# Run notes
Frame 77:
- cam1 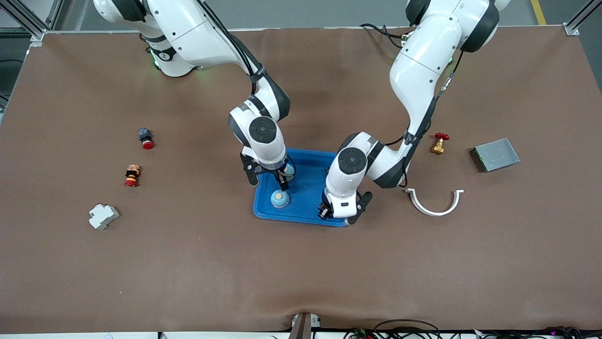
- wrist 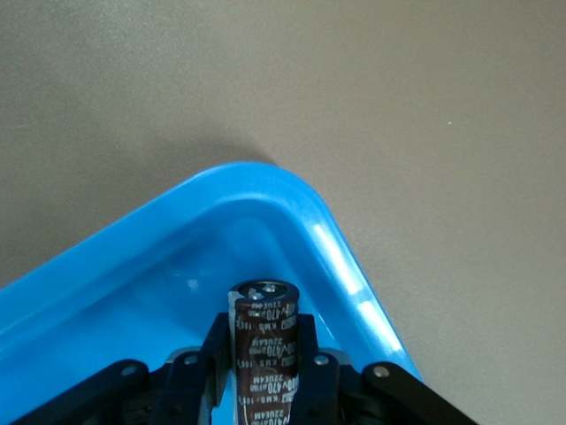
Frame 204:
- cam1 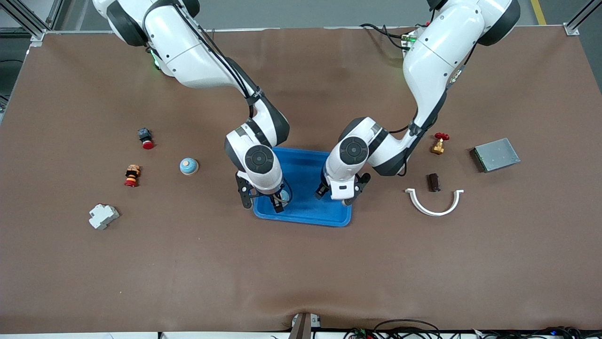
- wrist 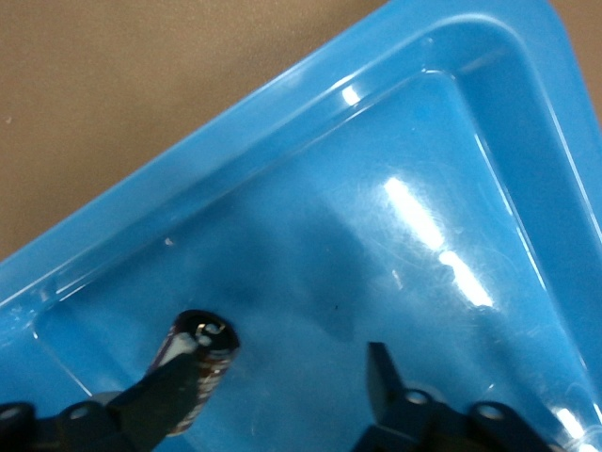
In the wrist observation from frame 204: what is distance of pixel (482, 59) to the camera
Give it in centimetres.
12.3 centimetres.

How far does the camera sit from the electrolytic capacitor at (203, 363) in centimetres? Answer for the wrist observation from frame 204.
15.1 centimetres.

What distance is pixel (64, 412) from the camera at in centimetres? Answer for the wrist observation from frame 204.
10.7 centimetres.

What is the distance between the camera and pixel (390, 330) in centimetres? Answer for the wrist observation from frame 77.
14.1 centimetres.

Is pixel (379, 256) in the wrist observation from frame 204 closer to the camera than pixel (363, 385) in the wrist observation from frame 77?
No.

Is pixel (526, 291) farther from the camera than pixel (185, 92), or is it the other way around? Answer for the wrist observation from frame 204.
Pixel (526, 291).

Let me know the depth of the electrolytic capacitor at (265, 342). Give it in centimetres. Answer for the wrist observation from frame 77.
12.7 centimetres.

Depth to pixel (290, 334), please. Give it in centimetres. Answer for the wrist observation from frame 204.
17.1 centimetres.

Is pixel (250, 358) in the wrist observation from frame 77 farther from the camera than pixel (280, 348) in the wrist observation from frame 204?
No.

